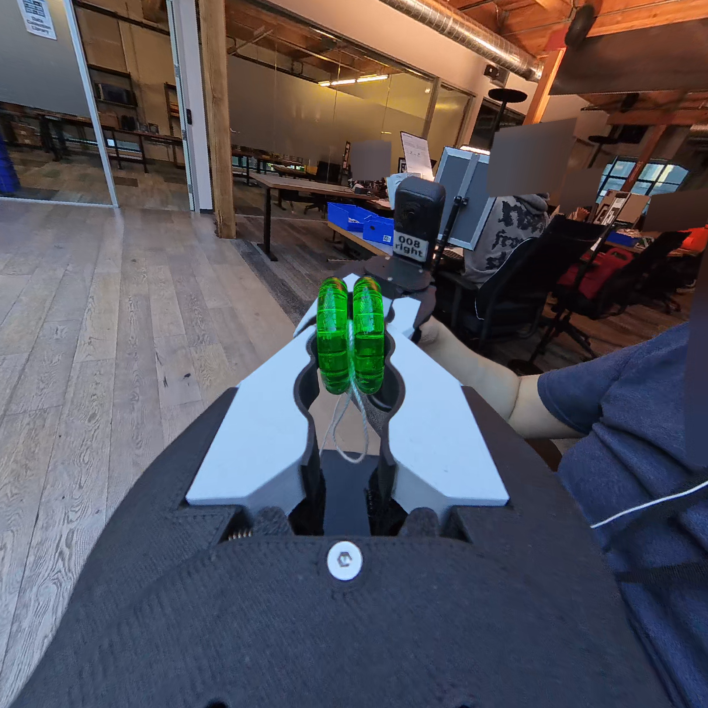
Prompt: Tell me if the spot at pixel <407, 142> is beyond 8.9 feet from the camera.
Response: no

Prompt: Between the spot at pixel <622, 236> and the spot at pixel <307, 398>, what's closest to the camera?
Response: the spot at pixel <307, 398>

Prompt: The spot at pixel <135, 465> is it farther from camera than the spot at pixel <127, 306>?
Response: no

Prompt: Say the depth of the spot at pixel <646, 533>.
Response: 0.8 feet

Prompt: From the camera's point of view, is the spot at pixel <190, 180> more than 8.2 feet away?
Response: yes

